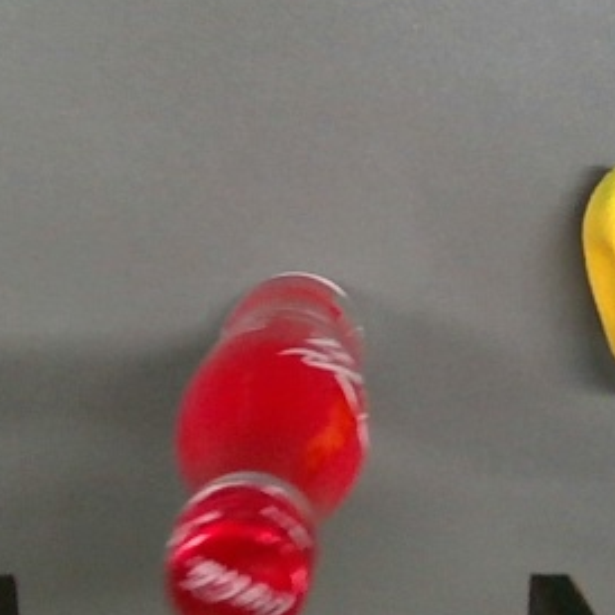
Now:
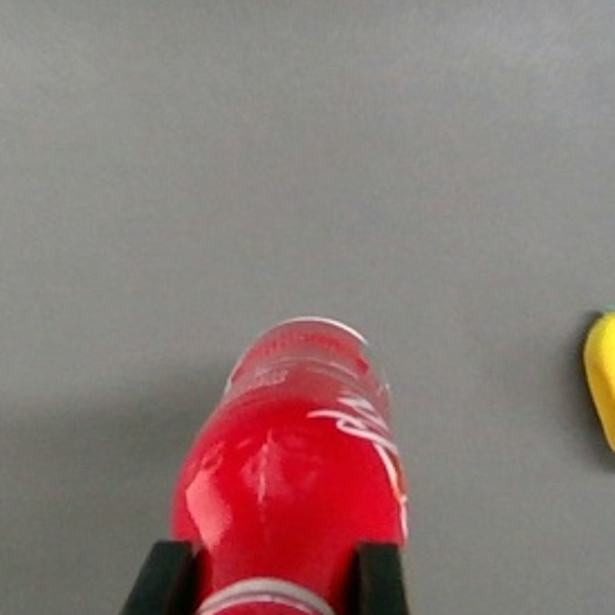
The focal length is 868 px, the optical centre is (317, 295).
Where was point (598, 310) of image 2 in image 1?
[603, 163]
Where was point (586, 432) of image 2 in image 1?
[581, 333]
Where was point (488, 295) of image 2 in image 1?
[450, 137]
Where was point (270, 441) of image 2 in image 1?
moved
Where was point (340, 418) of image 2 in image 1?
moved
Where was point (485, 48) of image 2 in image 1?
out of view
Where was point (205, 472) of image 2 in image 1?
moved
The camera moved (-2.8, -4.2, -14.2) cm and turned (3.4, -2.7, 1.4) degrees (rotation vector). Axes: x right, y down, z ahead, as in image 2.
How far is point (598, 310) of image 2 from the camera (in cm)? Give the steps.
Match in image 1: (603, 163)
Lens distortion: small
With the camera's turn undone = (603, 163) rotated by (-3.4, 2.7, -1.4) degrees = (644, 206)
Disparity in y = 206 - 310 = -104 px
Pixels from centre = 206 - 295 = -89 px
Depth = (focal length * move down - pixels from centre * move ahead) / disparity = (868 * (-4.2) - (-89) * (-14.2)) / (-104) = (-3645.6 - 1263.8) / (-104) = -4909.4 / (-104) = 47.2 cm
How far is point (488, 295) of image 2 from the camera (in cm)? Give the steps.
Match in image 1: (450, 137)
Lens distortion: small
With the camera's turn undone = (450, 137) rotated by (-3.4, 2.7, -1.4) degrees = (488, 185)
Disparity in y = 185 - 295 = -110 px
Pixels from centre = 185 - 295 = -110 px
Depth = (focal length * move down - pixels from centre * move ahead) / disparity = (868 * (-4.2) - (-110) * (-14.2)) / (-110) = (-3645.6 - 1562) / (-110) = -5207.6 / (-110) = 47.3 cm
